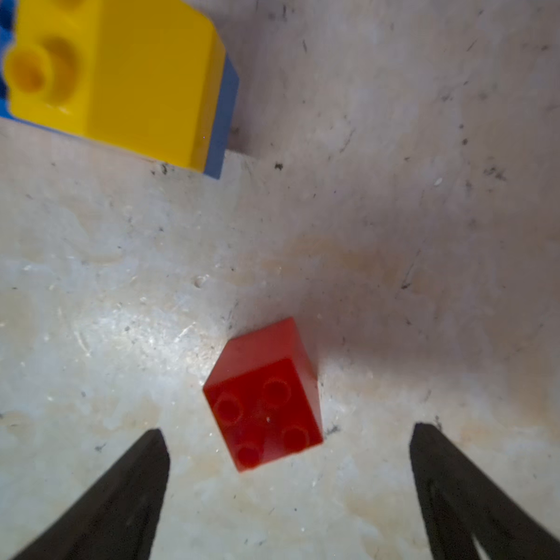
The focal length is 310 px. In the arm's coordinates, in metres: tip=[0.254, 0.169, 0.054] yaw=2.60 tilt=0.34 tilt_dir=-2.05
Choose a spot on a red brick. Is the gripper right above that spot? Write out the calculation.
Red brick: pixel (263, 394)
Where the gripper would land: (288, 439)
Error right in the picture ≈ -0.008 m
Error up in the picture ≈ 0.014 m
Picture right, in the arm's axes = (cos(yaw), sin(yaw)) = (cos(2.60), sin(2.60)) = (-0.857, 0.516)
Picture up, in the arm's axes = (-sin(yaw), cos(yaw)) = (-0.516, -0.857)
Move = error right × picture right + error up × picture up = -0.008 × (-0.857, 0.516) + 0.014 × (-0.516, -0.857) = (0.000, -0.016) m
New position = tip + move = (0.254, 0.169) + (0.000, -0.016) = (0.254, 0.153) m
Length of the move = √(0.000² + (-0.016)²) = 0.016 m
Lined up (within 0.02 m)? 0.016 < 0.02, so yes
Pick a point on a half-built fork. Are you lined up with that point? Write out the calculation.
Half-built fork: pixel (106, 73)
Where the gripper would land: (288, 439)
Error right in the picture ≈ -0.038 m
Error up in the picture ≈ 0.092 m
Picture right, in the arm's axes = (cos(yaw), sin(yaw)) = (cos(2.60), sin(2.60)) = (-0.857, 0.516)
Picture up, in the arm's axes = (-sin(yaw), cos(yaw)) = (-0.516, -0.857)
Move = error right × picture right + error up × picture up = -0.038 × (-0.857, 0.516) + 0.092 × (-0.516, -0.857) = (-0.015, -0.098) m
New position = tip + move = (0.254, 0.169) + (-0.015, -0.098) = (0.239, 0.071) m
Length of the move = √((-0.015)² + (-0.098)²) = 0.099 m
Lined up (within 0.02 m)? 0.099 ≥ 0.02, so no
